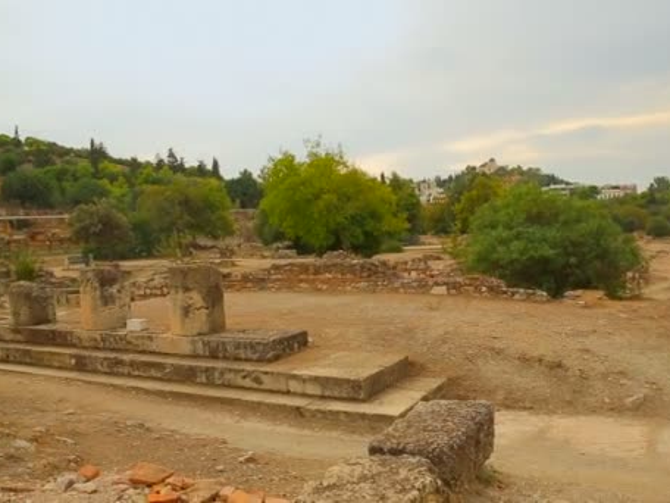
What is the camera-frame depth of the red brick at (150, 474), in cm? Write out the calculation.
Opposite edges: (128, 471), (171, 475)
True size parallel to the image plane ≈ 32.5 cm
Apparent size = √((171 − 128)² + (475 − 471)²) = 43 px
Focal length ≈ 660 px
Depth = focal length × true size ÷ apparent size = 660 × 32.5 ÷ 43 = 498.8 cm
